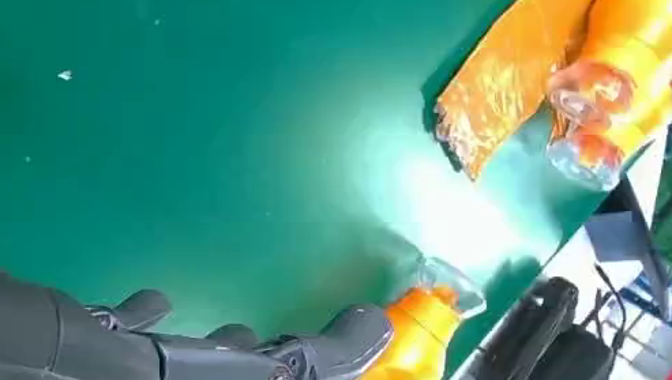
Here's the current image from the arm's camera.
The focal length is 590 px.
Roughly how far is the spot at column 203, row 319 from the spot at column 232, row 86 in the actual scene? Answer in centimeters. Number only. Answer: 15.8
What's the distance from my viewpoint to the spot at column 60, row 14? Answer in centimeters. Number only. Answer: 20.9
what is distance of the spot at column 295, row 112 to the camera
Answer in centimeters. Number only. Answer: 32.9
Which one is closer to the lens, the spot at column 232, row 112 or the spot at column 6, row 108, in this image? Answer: spot at column 6, row 108
